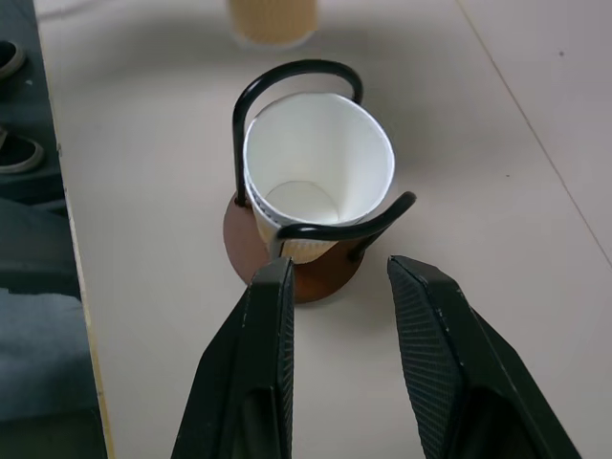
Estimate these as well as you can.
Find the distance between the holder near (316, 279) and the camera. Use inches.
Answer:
about 10.6 in
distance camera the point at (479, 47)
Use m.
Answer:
about 0.379 m
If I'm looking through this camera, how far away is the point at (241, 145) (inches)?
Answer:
about 7.9 in
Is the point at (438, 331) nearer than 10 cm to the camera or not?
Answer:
yes
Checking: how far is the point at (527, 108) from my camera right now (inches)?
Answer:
about 14.2 in
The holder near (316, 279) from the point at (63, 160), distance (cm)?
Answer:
about 20.7 cm
